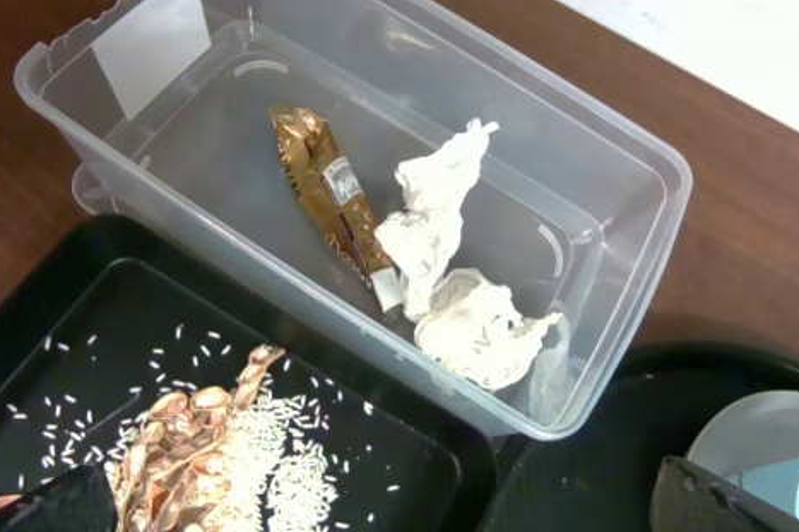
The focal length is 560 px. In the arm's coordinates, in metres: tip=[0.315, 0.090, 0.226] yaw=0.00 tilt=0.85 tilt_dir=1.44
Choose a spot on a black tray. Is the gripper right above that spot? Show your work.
Black tray: at (118, 289)
Spot straight below the gripper: (324, 510)
Error right in the picture ≈ -0.129 m
Error up in the picture ≈ 0.124 m
Picture right, in the arm's axes = (cos(yaw), sin(yaw)) = (cos(0.00), sin(0.00)) = (1.000, 0.000)
Picture up, in the arm's axes = (-sin(yaw), cos(yaw)) = (0.000, 1.000)
Move = error right · picture right + error up · picture up = -0.129 · (1.000, 0.000) + 0.124 · (0.000, 1.000) = (-0.129, 0.124) m
Goal = tip + move = (0.315, 0.090) + (-0.129, 0.124) = (0.186, 0.214) m
Length of the move = √((-0.129)² + 0.124²) = 0.179 m
Lined up (within 0.02 m)? 0.179 ≥ 0.02, so no
